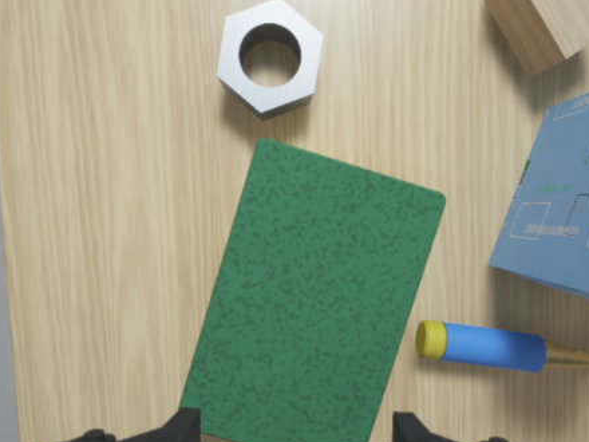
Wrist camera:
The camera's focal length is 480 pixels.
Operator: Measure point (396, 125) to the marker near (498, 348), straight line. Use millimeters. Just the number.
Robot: 106
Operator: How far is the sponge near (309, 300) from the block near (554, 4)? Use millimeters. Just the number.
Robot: 146
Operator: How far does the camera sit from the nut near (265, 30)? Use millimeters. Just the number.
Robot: 199
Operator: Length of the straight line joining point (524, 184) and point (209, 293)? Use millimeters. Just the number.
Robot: 146
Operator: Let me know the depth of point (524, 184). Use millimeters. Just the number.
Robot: 210
